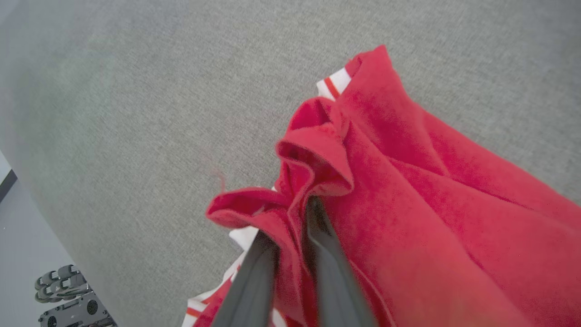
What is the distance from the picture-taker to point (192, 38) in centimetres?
17.1

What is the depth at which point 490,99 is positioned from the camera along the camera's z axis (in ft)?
0.38

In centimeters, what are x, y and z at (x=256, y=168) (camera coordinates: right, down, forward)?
(-2.0, 0.3, 13.4)

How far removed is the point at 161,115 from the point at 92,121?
7.3 centimetres

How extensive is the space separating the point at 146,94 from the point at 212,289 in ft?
0.48

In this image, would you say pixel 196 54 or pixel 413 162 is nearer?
pixel 413 162

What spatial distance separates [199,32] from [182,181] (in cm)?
11.5

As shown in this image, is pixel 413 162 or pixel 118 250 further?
pixel 118 250

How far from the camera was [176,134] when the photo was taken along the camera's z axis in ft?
0.51

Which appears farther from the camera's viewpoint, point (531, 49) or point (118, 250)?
point (118, 250)

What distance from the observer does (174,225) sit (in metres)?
0.14

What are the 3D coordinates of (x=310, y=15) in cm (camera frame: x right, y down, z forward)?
(1.4, -10.2, 15.3)

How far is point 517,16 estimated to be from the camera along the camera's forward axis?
127 mm

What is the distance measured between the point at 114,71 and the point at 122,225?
0.419 ft

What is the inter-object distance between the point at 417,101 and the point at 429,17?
60 millimetres

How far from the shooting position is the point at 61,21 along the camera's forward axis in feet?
0.76

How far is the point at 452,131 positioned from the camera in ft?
0.34

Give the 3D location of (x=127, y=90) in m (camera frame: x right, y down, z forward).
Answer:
(-0.129, -0.057, 0.175)

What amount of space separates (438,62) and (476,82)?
0.02 metres

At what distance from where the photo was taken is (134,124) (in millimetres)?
167

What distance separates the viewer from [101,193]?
0.17 m
